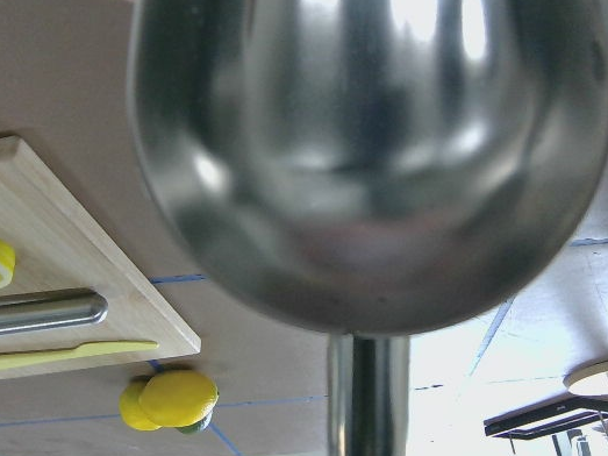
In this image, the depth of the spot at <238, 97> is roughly 8.3 cm.
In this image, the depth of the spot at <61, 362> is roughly 56.6 cm.
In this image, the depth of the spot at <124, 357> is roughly 57.0 cm.
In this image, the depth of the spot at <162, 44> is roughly 9.1 cm.
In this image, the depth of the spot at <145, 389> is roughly 64.4 cm.
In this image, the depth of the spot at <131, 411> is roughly 67.3 cm.
